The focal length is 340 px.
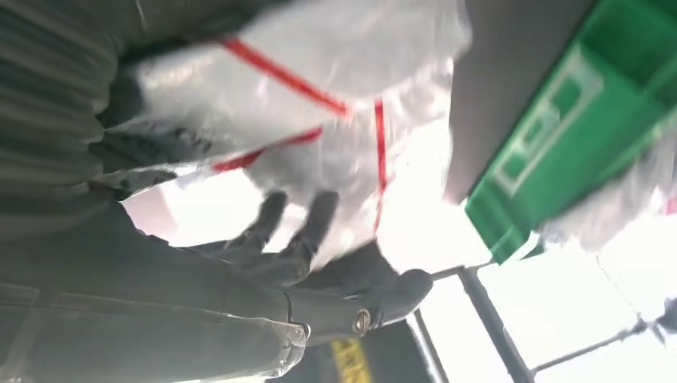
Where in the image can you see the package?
(319,88)

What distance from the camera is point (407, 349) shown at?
283mm

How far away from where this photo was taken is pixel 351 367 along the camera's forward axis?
10.73 inches

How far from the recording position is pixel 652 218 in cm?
27.4

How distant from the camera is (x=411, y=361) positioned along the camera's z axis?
0.278 m

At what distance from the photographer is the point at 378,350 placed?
28.0 centimetres

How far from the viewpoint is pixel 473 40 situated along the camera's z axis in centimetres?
22.9

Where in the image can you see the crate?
(575, 128)
